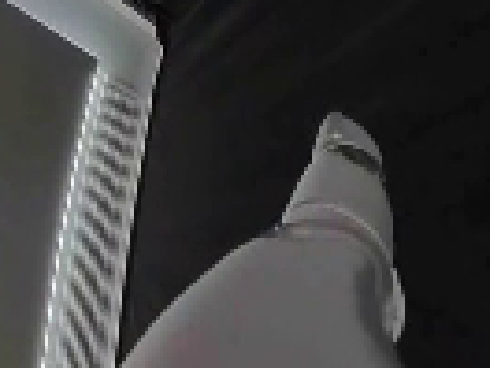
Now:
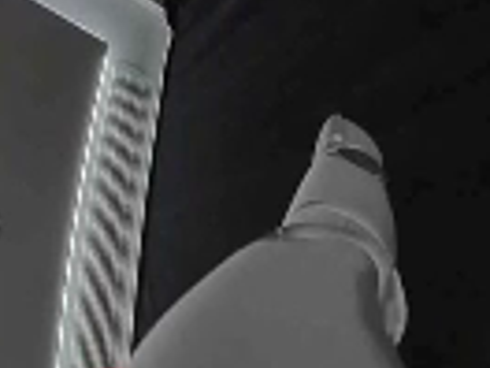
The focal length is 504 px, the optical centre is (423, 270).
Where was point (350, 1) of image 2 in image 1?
[341, 29]
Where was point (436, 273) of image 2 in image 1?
[421, 304]
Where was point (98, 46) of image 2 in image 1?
[88, 61]
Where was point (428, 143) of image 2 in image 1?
[415, 174]
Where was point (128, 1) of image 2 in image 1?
[119, 18]
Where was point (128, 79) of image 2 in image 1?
[116, 98]
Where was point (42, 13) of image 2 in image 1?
[34, 25]
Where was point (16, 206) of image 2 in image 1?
[4, 218]
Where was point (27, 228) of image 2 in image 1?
[14, 241]
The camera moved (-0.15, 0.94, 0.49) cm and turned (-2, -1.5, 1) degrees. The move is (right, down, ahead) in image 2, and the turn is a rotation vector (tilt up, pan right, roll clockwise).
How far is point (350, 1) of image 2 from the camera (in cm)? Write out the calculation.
In image 1: (341, 29)
Lens distortion: too large to triangulate
Depth by eye ≈ 82.6 cm
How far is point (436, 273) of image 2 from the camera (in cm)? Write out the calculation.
In image 1: (421, 304)
Lens distortion: too large to triangulate
Depth by eye ≈ 64.6 cm
